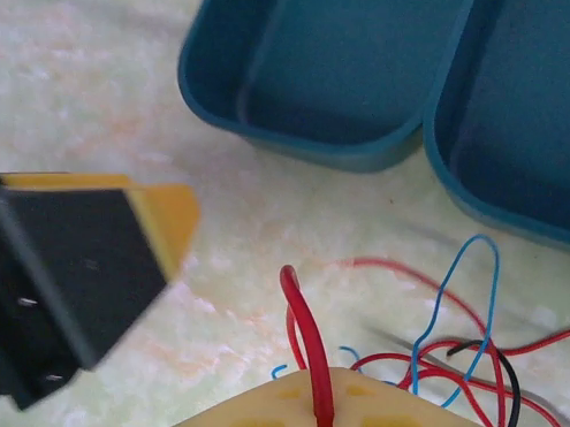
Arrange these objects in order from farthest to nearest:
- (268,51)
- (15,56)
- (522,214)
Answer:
(15,56) > (268,51) > (522,214)

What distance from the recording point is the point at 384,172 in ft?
0.96

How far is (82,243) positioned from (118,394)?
0.719 feet

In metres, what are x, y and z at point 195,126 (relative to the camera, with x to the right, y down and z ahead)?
(-0.069, -0.067, 0.351)

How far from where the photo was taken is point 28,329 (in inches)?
5.46

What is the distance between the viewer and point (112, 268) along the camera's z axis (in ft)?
0.47

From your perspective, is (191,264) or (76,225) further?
(191,264)

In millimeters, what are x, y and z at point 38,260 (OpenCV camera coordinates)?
(-69, 13, 130)

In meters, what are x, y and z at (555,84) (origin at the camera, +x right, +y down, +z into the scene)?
(0.168, -0.080, 0.266)

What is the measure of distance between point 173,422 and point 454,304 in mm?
195

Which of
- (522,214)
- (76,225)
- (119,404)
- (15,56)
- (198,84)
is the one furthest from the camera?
(15,56)

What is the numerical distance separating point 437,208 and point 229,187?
145mm

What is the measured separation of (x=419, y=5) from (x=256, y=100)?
0.14 m

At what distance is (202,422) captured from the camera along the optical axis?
0.231ft

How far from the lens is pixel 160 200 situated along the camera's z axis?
156 mm

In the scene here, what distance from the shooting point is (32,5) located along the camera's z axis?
449 millimetres

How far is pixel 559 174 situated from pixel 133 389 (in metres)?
0.31

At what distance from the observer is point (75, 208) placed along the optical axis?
0.13 meters

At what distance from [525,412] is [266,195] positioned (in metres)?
0.20

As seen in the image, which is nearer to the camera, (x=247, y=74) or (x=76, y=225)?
(x=76, y=225)

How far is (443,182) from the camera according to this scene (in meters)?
0.21

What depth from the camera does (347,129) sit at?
305 mm

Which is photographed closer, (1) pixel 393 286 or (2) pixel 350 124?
(1) pixel 393 286
